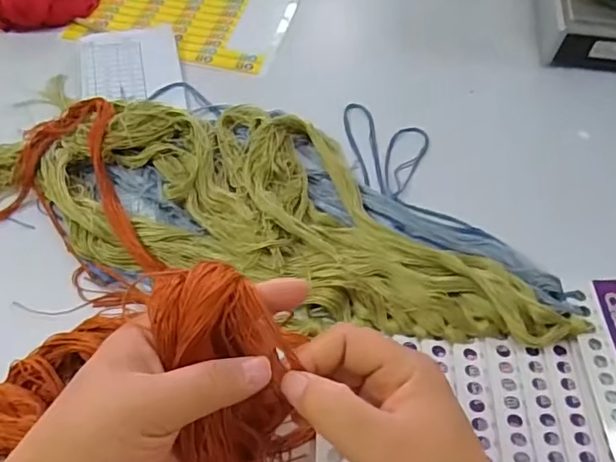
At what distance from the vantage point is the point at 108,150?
516 millimetres

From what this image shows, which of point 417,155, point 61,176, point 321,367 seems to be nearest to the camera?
point 321,367

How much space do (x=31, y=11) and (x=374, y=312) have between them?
53.7 cm

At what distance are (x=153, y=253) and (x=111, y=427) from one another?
26.7 centimetres

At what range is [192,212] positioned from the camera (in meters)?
0.488

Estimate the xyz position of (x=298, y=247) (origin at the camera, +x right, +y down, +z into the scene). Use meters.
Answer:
(-0.008, 0.014, 0.474)

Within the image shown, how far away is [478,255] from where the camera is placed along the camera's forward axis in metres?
0.487

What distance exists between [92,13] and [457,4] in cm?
46.0

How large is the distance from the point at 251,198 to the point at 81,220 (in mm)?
153

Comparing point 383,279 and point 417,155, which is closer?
point 383,279

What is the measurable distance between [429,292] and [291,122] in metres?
0.221

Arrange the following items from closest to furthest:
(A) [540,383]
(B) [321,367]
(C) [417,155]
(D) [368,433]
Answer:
(D) [368,433]
(B) [321,367]
(A) [540,383]
(C) [417,155]

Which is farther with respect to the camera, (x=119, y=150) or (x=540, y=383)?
(x=119, y=150)

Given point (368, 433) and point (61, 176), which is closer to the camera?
point (368, 433)

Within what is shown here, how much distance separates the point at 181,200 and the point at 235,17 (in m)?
0.294

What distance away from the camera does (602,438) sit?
0.411 metres

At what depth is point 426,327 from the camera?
44.0 centimetres

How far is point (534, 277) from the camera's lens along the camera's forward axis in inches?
18.45

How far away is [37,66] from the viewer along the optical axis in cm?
60.4

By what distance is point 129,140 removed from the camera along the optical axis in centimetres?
51.6

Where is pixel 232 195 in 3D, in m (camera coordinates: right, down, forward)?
(-0.069, -0.033, 0.496)

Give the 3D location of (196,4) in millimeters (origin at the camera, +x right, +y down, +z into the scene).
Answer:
(-142, -291, 686)

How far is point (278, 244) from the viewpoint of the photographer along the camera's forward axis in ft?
1.521
